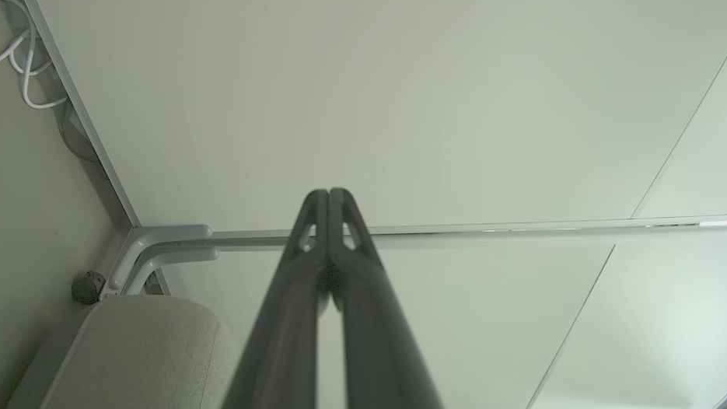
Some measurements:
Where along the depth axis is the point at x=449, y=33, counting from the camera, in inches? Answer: 24.3 in.
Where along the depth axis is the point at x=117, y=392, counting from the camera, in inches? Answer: 20.9 in.
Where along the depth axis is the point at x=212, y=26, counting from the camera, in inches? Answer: 23.0 in.
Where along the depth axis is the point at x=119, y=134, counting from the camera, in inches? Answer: 27.8 in.
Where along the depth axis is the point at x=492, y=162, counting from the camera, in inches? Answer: 31.8 in.
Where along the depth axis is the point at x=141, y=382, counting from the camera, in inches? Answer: 21.5 in.
